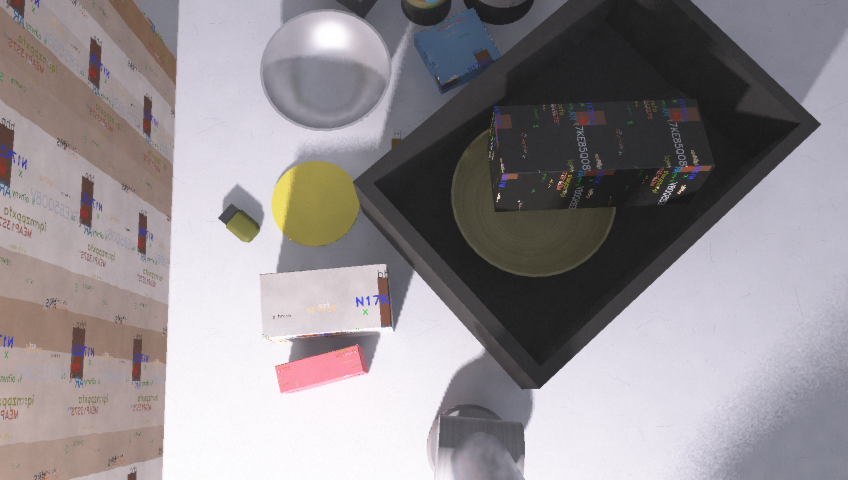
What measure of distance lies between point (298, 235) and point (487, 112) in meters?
0.249

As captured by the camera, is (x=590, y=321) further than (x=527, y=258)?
No

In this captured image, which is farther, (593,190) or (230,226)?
(230,226)

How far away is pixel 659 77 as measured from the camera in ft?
2.778

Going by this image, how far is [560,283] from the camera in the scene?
2.614 feet

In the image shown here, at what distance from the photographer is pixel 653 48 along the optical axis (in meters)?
0.823

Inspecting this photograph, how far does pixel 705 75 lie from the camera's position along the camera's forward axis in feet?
2.562

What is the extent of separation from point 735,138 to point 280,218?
1.694 feet

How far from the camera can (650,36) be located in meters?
0.811

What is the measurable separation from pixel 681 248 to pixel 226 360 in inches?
18.86

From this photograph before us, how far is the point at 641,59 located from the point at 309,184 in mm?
412

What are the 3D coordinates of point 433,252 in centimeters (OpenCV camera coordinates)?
(0.9, 1.2, 68.4)

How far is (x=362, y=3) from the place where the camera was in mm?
832

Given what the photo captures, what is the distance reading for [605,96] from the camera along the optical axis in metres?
0.842

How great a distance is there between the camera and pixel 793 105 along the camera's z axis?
716 mm

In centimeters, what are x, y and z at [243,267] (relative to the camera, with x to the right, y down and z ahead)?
(-19.8, 3.0, 80.1)

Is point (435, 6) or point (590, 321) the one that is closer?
point (590, 321)
